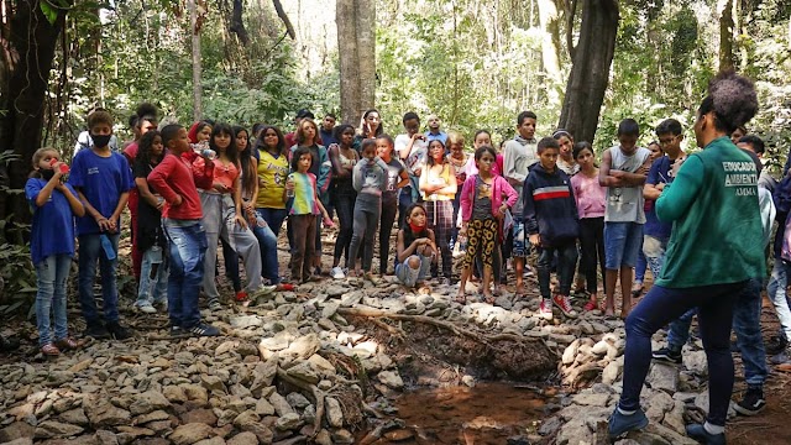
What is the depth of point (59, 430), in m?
3.676
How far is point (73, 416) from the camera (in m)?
3.803
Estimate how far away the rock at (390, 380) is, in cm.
528.9
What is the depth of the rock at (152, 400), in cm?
398.4
